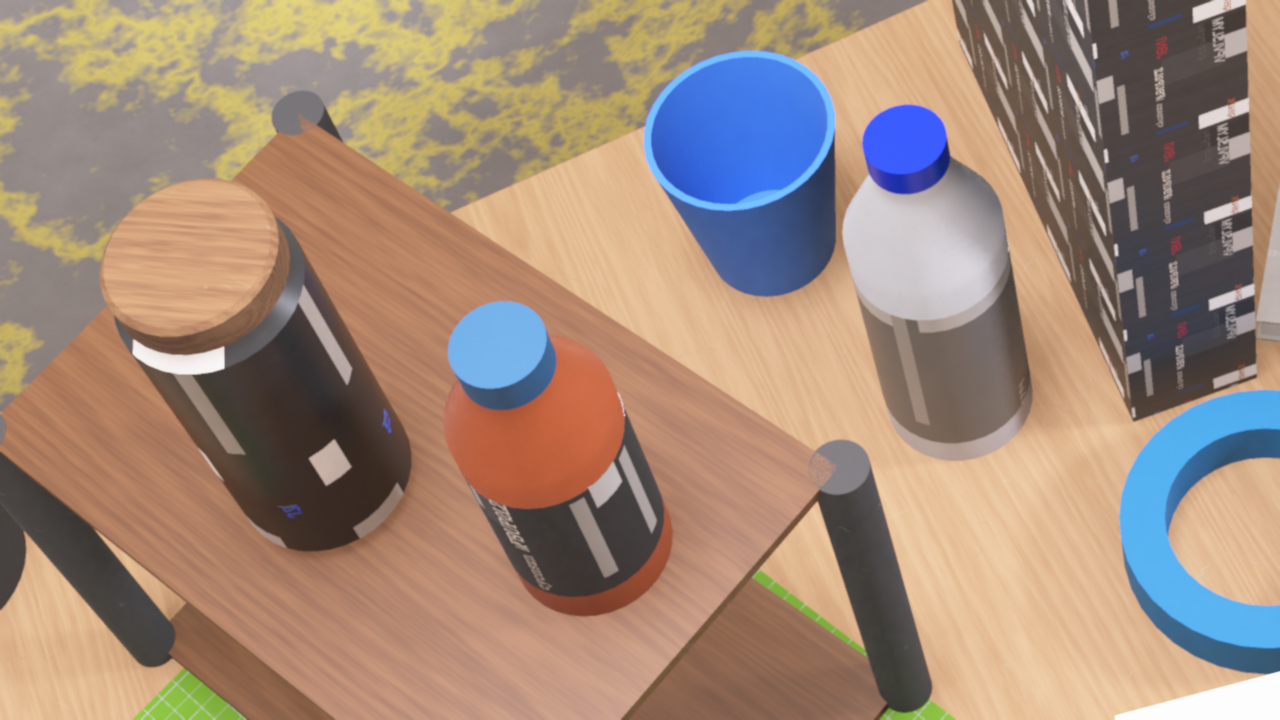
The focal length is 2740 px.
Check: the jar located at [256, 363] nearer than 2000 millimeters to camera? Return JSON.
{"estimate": true}
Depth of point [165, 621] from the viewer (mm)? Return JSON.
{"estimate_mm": 1127}
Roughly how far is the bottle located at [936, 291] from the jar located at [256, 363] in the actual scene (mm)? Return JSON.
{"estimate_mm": 283}
